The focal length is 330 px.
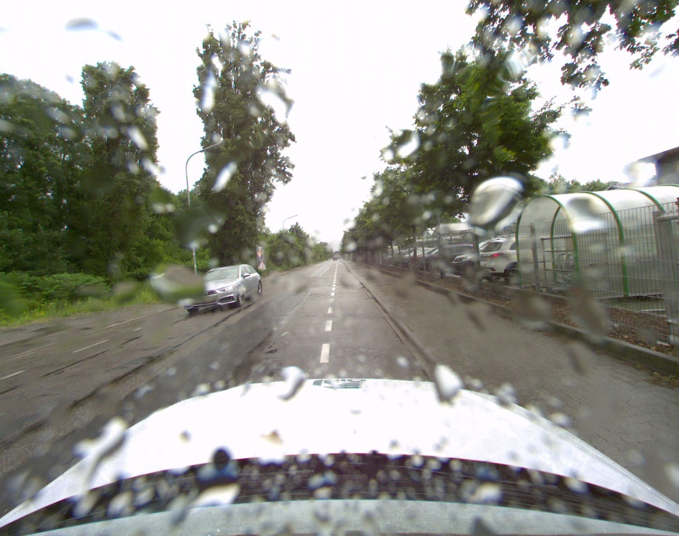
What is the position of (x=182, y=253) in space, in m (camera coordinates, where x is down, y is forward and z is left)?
(-3.22, 71.41, 34.70)

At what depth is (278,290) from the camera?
16.0 meters

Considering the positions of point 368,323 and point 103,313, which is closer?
point 368,323

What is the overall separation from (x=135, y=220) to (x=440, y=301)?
1493 inches

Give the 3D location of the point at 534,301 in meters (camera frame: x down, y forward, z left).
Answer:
(0.59, 6.04, -3.56)

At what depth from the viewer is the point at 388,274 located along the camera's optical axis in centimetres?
2100

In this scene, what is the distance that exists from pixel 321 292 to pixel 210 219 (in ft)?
82.7

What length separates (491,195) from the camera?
29.1 ft

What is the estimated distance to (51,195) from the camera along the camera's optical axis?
3394cm

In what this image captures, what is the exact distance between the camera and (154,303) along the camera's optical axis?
1667 centimetres

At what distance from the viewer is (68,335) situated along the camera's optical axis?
9.19 m

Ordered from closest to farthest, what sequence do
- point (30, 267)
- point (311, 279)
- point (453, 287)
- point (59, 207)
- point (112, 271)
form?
1. point (453, 287)
2. point (311, 279)
3. point (30, 267)
4. point (112, 271)
5. point (59, 207)

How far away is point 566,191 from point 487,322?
8864 cm

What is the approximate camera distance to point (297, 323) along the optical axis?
7419 millimetres

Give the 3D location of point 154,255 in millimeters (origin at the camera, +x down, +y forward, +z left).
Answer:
(-2047, 52366, 29893)

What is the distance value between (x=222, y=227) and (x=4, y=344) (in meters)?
26.6

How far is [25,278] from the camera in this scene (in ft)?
84.3

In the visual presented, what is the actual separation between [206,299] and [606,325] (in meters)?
10.5

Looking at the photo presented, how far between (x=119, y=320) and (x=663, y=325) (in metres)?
13.6

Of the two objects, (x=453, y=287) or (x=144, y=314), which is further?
(x=144, y=314)

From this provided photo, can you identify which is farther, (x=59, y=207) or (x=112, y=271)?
(x=59, y=207)

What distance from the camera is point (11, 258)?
28.0 m

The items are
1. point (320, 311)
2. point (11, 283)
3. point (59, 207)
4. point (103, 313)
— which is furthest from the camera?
point (59, 207)
